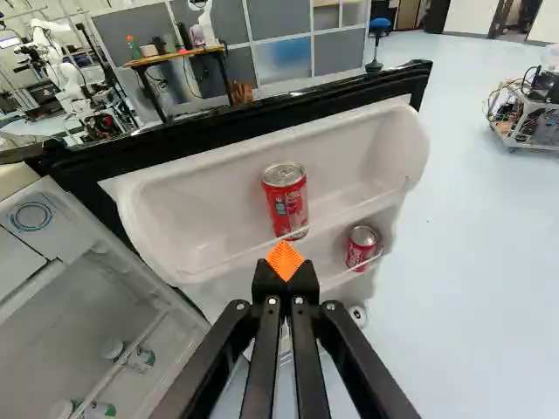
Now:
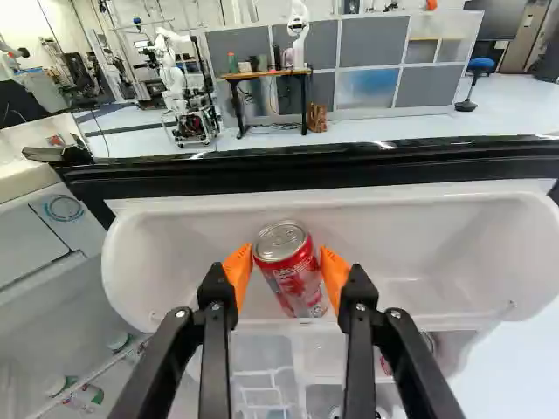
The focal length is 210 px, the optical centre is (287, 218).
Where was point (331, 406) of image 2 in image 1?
hidden
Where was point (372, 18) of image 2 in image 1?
out of view
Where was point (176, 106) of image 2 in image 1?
[78, 107]
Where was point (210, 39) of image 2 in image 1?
[98, 25]
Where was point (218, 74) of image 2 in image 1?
[120, 63]
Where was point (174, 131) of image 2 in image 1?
[83, 137]
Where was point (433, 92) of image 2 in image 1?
[345, 57]
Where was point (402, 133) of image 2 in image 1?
hidden
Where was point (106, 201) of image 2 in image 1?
[99, 182]
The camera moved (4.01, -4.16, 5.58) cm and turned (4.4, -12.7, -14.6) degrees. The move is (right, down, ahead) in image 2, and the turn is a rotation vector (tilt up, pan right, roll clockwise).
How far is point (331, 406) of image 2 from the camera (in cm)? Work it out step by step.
In image 1: hidden, so can't triangulate
Estimated depth ≈ 49.8 cm
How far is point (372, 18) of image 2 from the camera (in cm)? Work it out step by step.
In image 1: out of view, so can't triangulate
Estimated depth ≈ 233.9 cm
